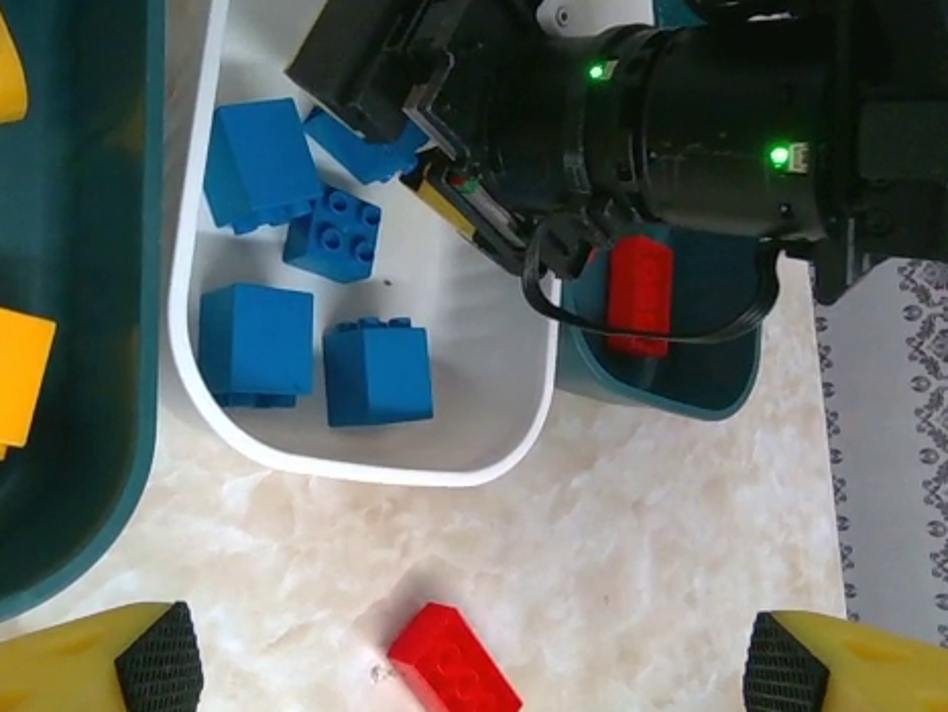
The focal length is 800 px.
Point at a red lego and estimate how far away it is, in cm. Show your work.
Pixel: (442, 662)
Edges: (425, 705), (489, 659)
Apparent span = sqrt((489 - 425)**2 + (705 - 659)**2) = 79 px
Actual span ~ 3.4 cm
Depth = focal length * actual span / apparent span = 800 * 3.4 / 79 = 34.4 cm
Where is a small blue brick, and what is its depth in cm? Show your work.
Pixel: (332, 241)
Edges: (294, 220), (375, 250)
Apparent span = sqrt((375 - 294)**2 + (250 - 220)**2) = 86 px
Actual span ~ 3.5 cm
Depth = focal length * actual span / apparent span = 800 * 3.5 / 86 = 32.6 cm
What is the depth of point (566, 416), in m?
0.436
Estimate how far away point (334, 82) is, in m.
0.251
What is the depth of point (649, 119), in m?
0.208
